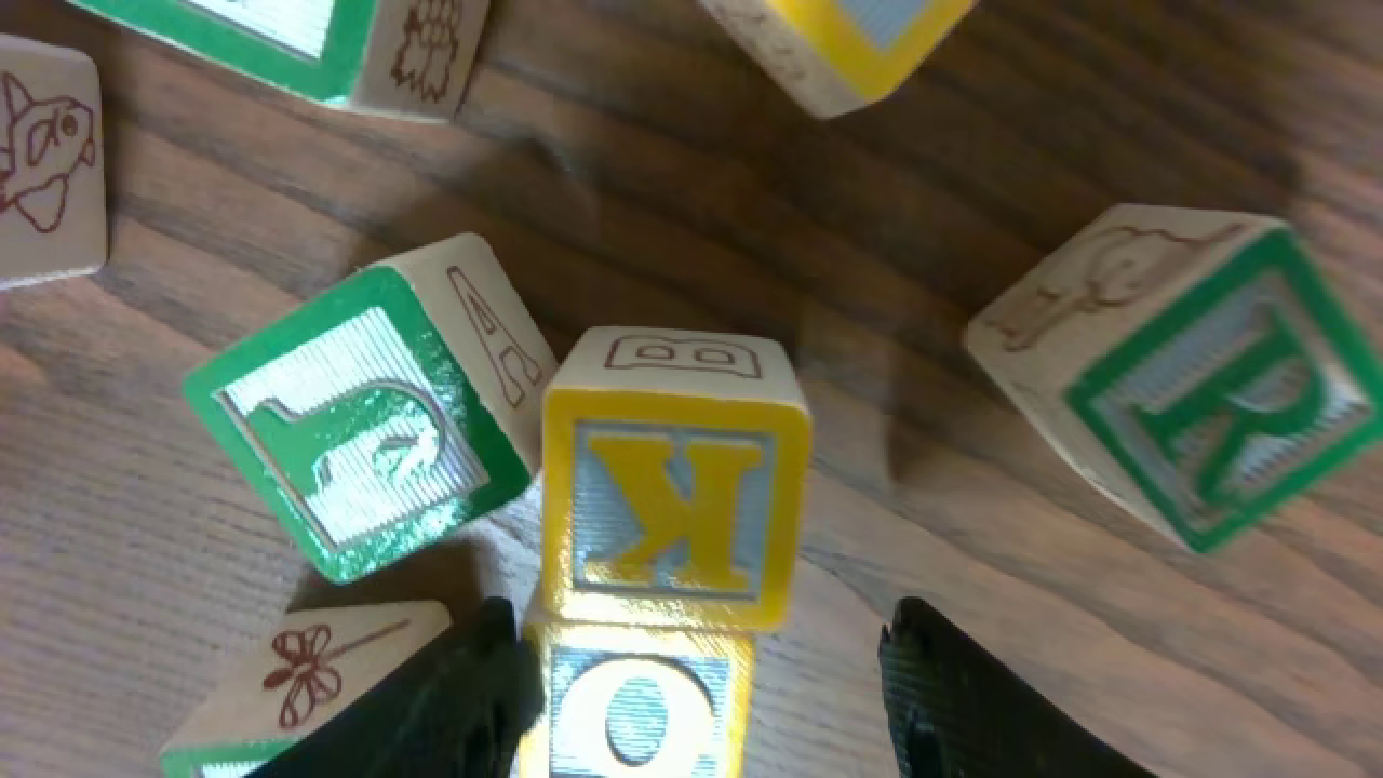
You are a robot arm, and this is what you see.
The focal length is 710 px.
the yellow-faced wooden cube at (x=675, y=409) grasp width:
3 cm.
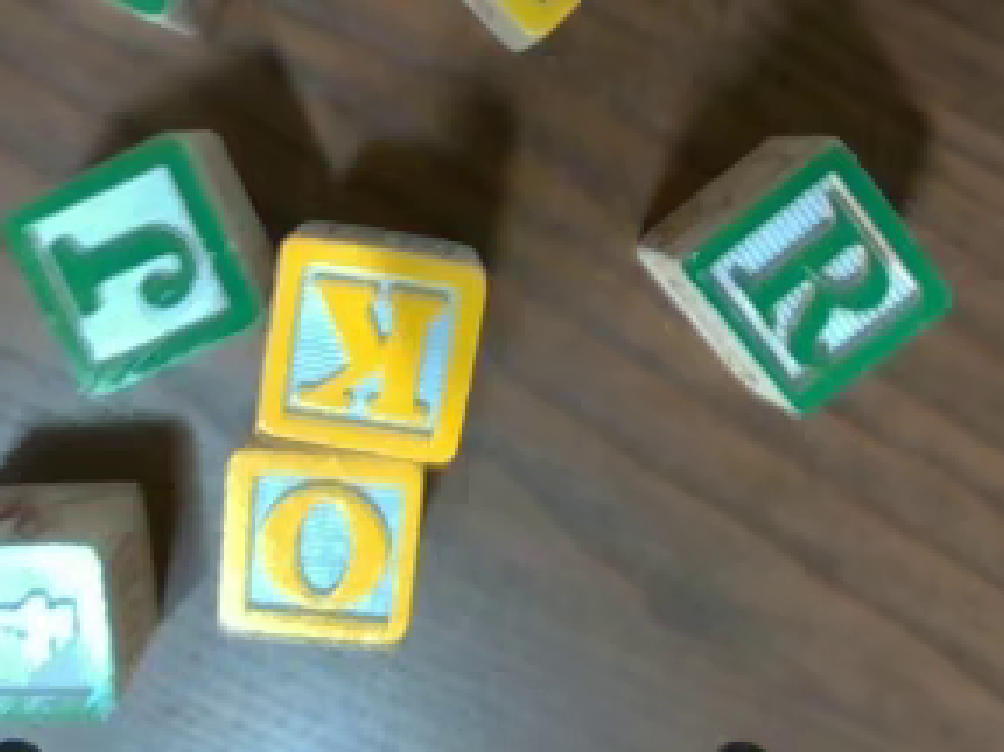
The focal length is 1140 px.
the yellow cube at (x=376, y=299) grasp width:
3 cm.
